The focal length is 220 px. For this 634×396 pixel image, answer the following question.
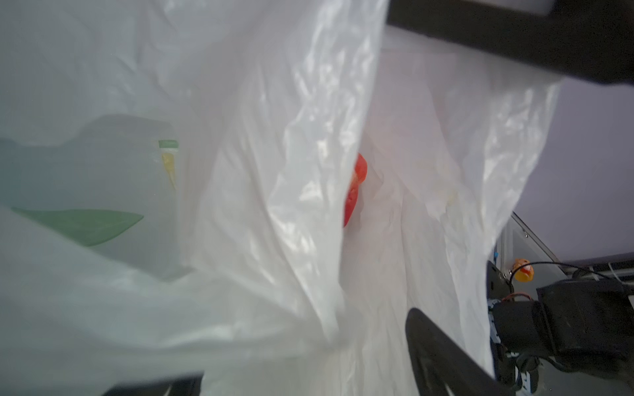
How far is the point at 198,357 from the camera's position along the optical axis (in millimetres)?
84

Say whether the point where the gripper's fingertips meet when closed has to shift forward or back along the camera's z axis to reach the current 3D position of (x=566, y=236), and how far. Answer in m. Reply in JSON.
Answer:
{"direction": "forward", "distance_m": 0.408}

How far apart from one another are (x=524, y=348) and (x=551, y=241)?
38.1cm

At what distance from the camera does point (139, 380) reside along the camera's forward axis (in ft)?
0.20

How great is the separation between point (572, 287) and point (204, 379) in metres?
0.41

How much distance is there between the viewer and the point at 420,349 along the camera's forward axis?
0.275 ft

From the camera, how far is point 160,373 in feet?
0.21

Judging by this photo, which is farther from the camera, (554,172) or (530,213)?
(530,213)

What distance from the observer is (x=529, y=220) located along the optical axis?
1.740 feet

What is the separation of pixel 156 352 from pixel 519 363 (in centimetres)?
43.1

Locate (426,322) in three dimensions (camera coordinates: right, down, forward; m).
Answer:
(0.042, 0.044, 0.082)

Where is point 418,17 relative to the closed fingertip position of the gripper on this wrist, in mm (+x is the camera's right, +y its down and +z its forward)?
(32, -99, -29)

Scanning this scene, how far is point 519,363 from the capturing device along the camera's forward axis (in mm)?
302

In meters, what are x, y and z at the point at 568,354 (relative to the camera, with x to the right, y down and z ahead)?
(0.294, 0.170, 0.254)

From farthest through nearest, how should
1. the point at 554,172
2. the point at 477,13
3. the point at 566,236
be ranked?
the point at 566,236, the point at 554,172, the point at 477,13

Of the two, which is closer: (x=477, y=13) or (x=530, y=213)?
(x=477, y=13)

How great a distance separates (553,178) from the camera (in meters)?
0.45

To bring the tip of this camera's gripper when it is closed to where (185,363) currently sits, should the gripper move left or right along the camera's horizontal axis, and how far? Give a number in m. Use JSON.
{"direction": "left", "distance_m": 0.042}

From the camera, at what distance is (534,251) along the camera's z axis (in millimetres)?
511

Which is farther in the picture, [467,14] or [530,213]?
[530,213]

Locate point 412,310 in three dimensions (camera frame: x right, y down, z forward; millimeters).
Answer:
(42, 45, 93)

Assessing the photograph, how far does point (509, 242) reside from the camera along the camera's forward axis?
1.572ft

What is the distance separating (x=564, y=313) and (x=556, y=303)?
0.01 metres

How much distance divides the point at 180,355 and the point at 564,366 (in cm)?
41.2

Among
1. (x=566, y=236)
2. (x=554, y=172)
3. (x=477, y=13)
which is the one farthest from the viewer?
(x=566, y=236)

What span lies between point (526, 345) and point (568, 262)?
414 mm

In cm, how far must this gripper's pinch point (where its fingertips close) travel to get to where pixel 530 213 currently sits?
66.4
